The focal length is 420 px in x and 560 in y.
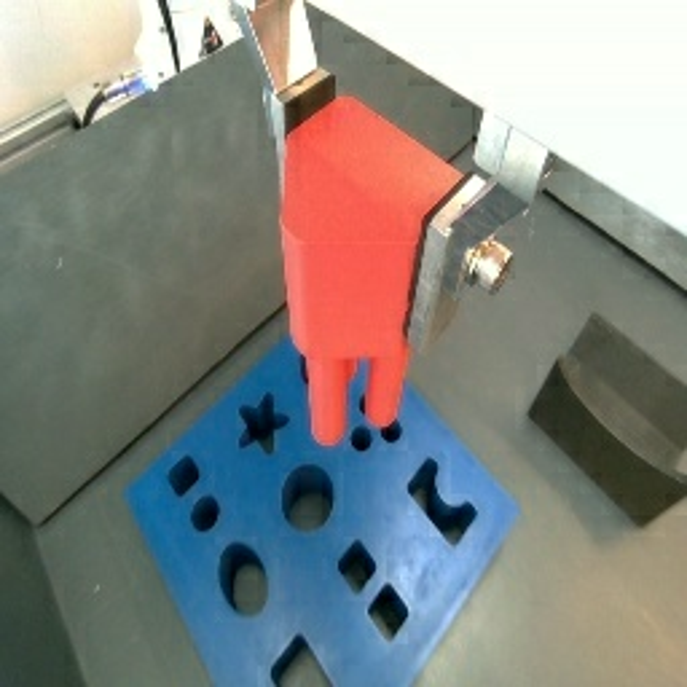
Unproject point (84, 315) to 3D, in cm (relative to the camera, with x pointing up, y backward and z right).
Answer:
(2.1, -38.2, -23.0)

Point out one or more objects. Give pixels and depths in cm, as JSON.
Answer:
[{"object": "blue foam block", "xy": [296, 578], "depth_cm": 31.4}]

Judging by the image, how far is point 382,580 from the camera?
0.312 metres

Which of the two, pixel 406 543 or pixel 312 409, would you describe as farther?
pixel 406 543

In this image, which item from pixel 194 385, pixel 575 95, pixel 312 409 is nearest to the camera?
pixel 575 95

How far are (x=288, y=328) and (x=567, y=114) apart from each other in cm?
42.5

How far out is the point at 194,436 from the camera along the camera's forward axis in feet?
1.207

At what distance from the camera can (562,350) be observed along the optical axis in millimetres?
462

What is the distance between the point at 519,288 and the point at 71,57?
0.755 metres

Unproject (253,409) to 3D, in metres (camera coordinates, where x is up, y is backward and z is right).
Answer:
(-0.043, -0.382, -0.074)

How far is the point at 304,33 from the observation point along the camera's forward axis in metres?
0.141

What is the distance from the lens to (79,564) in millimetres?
368

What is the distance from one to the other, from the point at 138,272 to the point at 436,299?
364 mm

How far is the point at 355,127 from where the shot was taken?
5.61 inches

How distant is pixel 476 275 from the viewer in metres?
0.121

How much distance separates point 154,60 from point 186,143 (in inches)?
13.49

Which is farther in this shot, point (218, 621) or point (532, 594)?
point (532, 594)

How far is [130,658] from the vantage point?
0.336 meters
